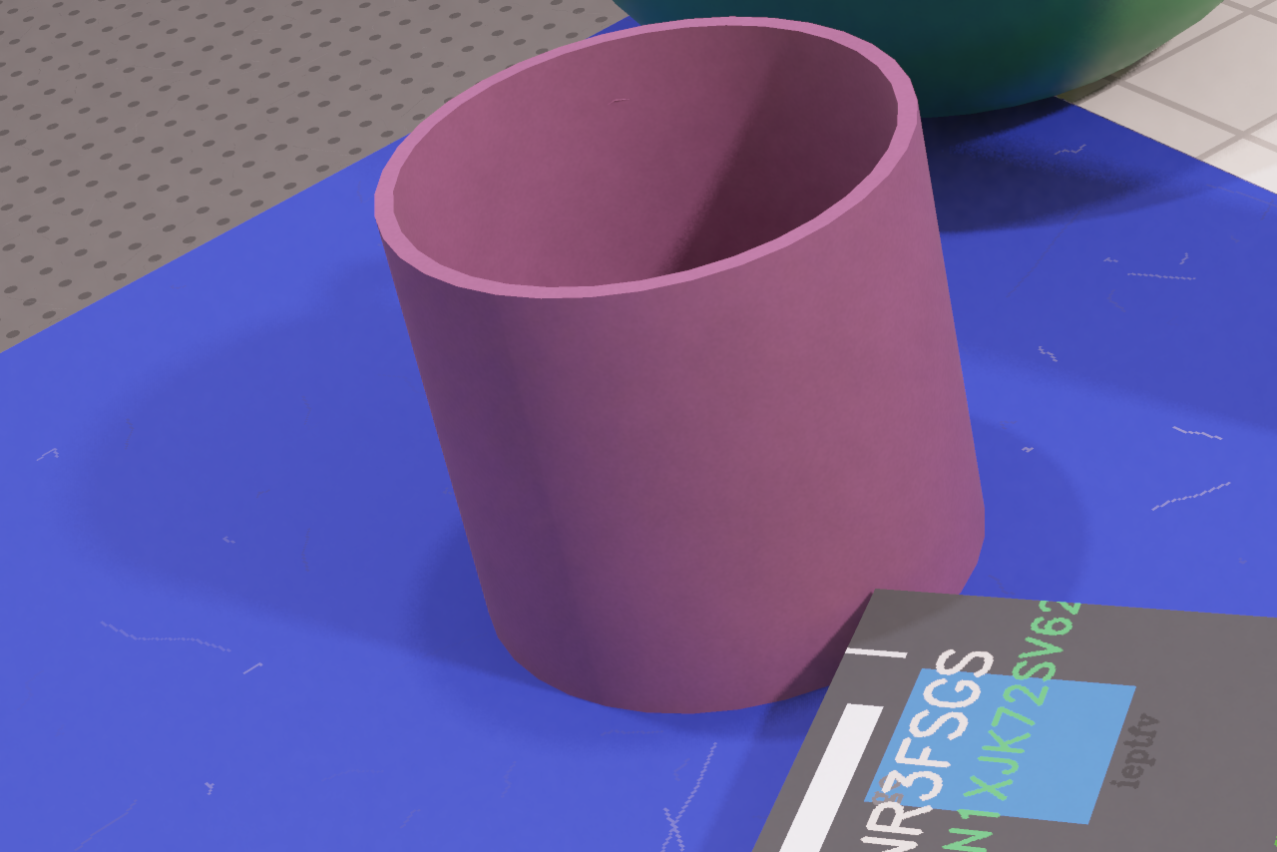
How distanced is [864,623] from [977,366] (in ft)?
0.304

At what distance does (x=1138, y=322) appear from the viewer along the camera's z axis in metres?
0.529

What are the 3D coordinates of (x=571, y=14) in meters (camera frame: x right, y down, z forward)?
(-0.057, -0.351, 2.488)

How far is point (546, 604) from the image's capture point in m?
0.462

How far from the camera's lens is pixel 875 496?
450mm

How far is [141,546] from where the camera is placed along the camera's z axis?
53.4 centimetres

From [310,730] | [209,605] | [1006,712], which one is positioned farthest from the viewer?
[209,605]

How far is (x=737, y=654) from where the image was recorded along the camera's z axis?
17.92 inches

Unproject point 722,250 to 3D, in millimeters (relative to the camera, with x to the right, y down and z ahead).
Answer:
(15, -31, 510)

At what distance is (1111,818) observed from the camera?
1.321ft

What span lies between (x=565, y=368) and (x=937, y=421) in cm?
6.5

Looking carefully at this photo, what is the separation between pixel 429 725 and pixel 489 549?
0.031 metres

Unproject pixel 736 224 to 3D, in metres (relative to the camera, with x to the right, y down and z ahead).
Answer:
(0.017, -0.035, 0.506)

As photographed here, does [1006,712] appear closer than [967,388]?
Yes

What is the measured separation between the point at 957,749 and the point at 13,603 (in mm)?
192

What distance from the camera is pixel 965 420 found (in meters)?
0.472

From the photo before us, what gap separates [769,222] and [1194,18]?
124 mm

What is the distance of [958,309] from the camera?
54.5 cm

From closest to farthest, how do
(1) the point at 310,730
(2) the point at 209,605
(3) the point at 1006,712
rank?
(3) the point at 1006,712, (1) the point at 310,730, (2) the point at 209,605

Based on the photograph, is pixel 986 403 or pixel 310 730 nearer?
pixel 310 730

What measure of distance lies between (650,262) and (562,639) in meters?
0.079

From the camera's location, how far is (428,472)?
1.755 feet
